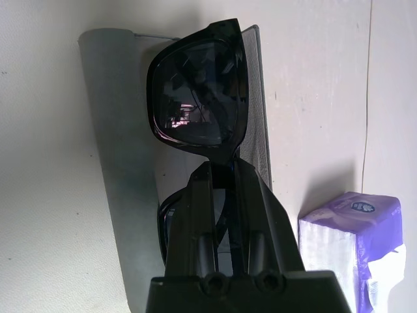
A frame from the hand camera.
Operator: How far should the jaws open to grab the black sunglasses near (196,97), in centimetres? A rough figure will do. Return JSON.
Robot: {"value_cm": 5}
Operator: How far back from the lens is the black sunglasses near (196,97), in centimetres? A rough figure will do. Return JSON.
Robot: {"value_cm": 12}
